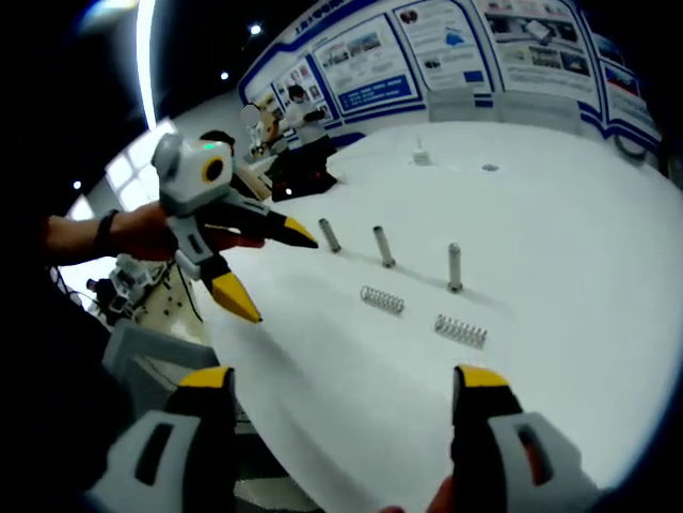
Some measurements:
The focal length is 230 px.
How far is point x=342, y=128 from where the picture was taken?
Its depth is about 103.2 inches.
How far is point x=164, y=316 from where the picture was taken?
Its depth is about 80.7 inches.
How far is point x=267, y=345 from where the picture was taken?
Its depth is about 10.1 inches.
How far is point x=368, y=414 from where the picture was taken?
Its depth is about 6.3 inches.
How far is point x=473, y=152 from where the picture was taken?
Its depth is about 18.4 inches.
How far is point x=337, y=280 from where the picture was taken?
Its depth is about 11.8 inches.
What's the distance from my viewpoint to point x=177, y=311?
78.6 inches or so.
